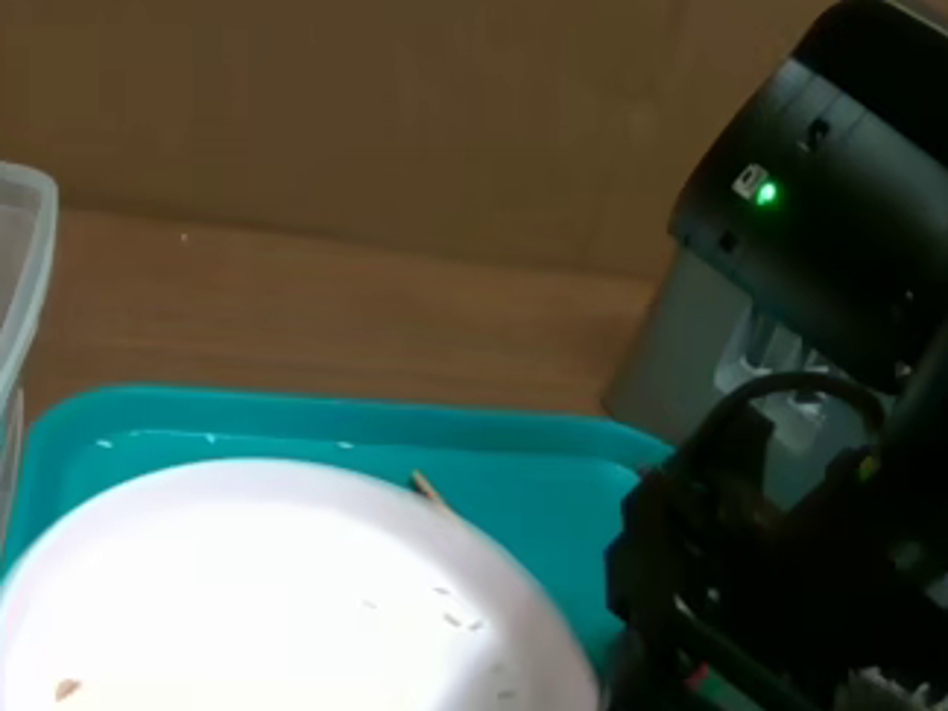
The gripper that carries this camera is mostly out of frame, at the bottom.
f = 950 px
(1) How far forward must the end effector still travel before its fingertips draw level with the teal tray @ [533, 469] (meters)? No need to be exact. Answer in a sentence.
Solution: Along the tool axis, the teal tray @ [533, 469] sits beyond the tool tip by 0.30 meters.
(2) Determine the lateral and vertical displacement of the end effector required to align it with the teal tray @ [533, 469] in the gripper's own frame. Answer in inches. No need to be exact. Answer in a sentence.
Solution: In the gripper frame, pointing the fingers straight at the teal tray @ [533, 469] calls for a shift of 3 inches right and 6 inches down.
